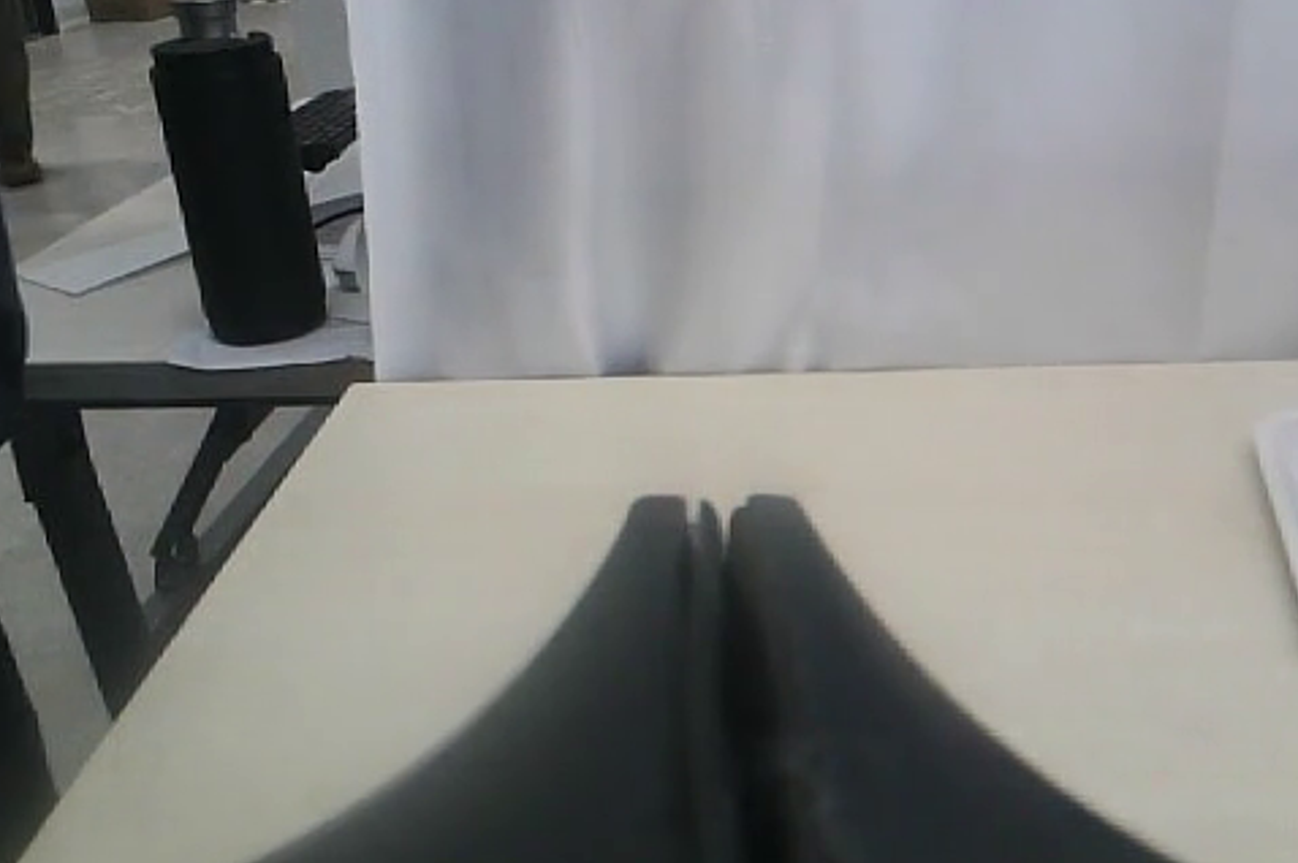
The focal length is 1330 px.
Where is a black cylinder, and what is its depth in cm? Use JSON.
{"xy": [224, 93], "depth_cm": 74.8}
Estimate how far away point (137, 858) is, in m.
0.408
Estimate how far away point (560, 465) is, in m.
0.628
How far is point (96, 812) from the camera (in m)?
0.427
